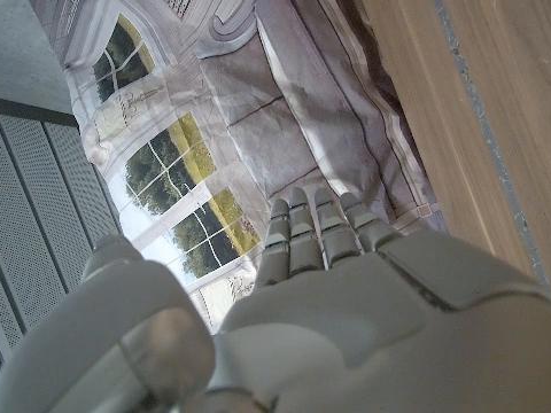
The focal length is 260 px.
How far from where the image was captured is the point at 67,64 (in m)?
0.800

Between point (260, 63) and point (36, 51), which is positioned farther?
point (36, 51)

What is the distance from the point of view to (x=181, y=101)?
0.635 m

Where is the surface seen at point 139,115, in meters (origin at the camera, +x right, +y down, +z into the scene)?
(-0.341, -0.210, 0.657)

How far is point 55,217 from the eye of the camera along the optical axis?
129.6 cm

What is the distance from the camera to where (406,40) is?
0.418m

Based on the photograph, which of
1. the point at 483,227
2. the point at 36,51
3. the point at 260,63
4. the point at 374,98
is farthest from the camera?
the point at 36,51

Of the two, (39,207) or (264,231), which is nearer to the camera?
(264,231)

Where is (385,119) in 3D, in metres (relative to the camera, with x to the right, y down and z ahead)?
(0.249, -0.180, 0.576)

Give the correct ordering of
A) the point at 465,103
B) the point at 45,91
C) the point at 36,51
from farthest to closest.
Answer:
the point at 45,91 → the point at 36,51 → the point at 465,103

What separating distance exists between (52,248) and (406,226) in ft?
4.955

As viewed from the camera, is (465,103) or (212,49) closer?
(465,103)

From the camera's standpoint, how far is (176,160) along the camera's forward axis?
631 millimetres

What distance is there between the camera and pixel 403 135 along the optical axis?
57.7 cm

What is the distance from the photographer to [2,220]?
1.110 metres

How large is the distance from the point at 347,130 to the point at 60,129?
167.6 centimetres

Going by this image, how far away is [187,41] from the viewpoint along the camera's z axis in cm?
68.0

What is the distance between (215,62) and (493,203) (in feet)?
2.068

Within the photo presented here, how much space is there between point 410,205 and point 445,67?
1.012ft

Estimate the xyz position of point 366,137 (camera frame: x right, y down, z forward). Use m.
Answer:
(0.210, -0.146, 0.585)

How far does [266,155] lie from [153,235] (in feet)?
1.293

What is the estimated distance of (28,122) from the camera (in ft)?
4.455

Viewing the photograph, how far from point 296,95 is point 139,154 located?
412 millimetres
